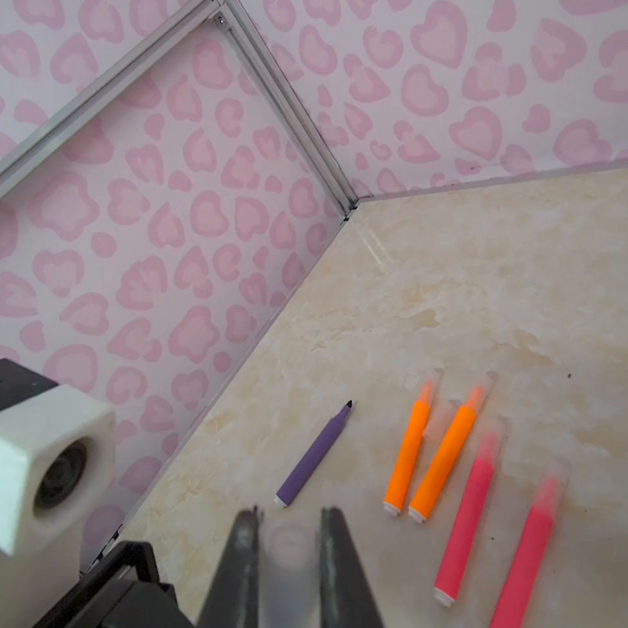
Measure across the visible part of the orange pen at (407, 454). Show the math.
Physical span ≈ 13.7 cm
Edge pixels: (390, 514), (432, 371)
Span in pixels = √((432 - 390)² + (514 - 371)²) = 149 px
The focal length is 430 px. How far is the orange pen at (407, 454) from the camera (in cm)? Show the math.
Distance from the camera = focal length × physical span / span in pixels = 430 × 13.7 / 149 = 39.5 cm
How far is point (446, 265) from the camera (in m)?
0.54
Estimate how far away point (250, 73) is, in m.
0.74
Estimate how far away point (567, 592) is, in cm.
26.6
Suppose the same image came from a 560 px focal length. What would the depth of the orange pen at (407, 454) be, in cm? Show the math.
Distance from the camera = focal length × physical span / span in pixels = 560 × 13.7 / 149 = 51.5 cm
